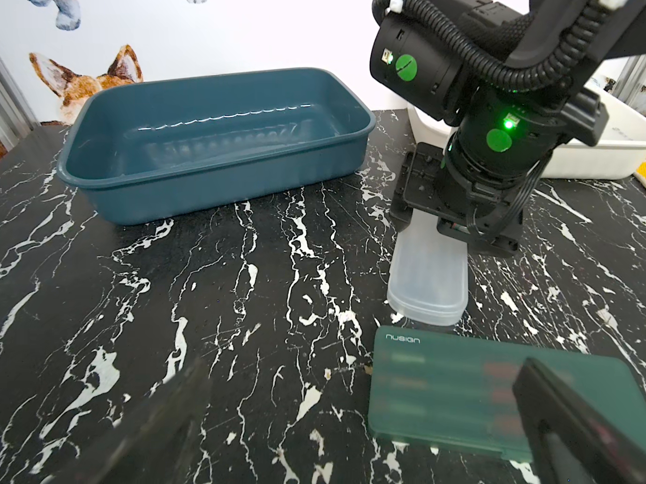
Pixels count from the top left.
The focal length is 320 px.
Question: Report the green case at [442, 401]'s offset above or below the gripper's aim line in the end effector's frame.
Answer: down 0.135 m

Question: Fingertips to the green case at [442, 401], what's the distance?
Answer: 0.165 m

